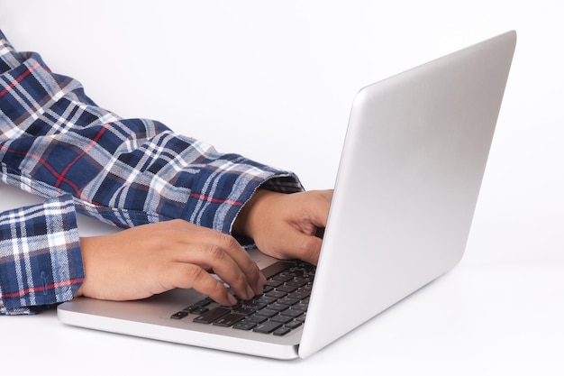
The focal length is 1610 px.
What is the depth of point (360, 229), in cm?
132.0
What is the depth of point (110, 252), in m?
1.48
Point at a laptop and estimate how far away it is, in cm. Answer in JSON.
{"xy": [364, 222], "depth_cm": 132.1}
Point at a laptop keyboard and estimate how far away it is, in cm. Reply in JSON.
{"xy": [264, 306], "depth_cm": 143.3}
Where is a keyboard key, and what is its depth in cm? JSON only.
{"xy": [212, 315], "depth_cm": 140.8}
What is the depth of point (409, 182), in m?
1.38
